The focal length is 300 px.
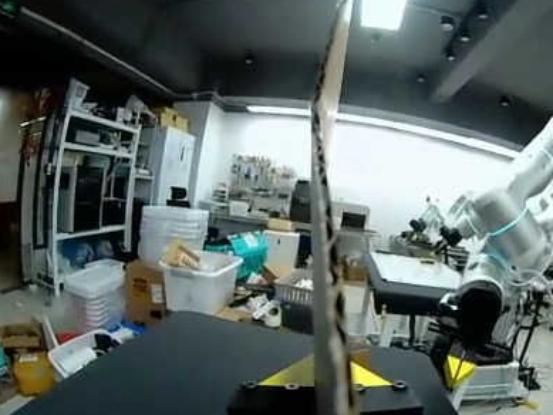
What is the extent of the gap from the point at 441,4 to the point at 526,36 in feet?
3.38

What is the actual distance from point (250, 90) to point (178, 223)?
11.787 ft

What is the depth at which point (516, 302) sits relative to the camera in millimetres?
1361

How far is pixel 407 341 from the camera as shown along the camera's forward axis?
1.25m

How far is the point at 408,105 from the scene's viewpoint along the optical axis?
4234 millimetres

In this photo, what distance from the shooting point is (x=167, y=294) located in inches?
50.88

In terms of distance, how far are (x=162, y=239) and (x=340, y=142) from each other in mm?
3829

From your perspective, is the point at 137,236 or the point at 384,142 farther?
the point at 384,142

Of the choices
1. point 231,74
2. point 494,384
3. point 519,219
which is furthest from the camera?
point 231,74

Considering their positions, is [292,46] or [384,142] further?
[384,142]

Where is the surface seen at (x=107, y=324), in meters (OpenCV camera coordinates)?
(-1.119, 0.690, 1.601)

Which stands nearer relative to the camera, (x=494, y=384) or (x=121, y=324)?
(x=494, y=384)

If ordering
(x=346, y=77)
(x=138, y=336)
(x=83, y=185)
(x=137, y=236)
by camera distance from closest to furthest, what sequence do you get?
1. (x=138, y=336)
2. (x=83, y=185)
3. (x=137, y=236)
4. (x=346, y=77)

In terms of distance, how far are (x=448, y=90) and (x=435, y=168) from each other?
4.975 ft

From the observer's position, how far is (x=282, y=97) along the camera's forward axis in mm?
4673

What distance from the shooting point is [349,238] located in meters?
4.35

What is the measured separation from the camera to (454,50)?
2820 mm

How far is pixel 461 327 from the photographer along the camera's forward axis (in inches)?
14.15

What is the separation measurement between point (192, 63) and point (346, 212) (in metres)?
3.56

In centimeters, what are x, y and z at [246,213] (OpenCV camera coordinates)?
(-46.3, 9.2, 463.4)

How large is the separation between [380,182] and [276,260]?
230.2 centimetres

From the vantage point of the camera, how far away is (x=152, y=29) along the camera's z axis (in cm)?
329.0

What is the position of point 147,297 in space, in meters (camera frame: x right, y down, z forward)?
(-0.881, 0.562, 1.806)
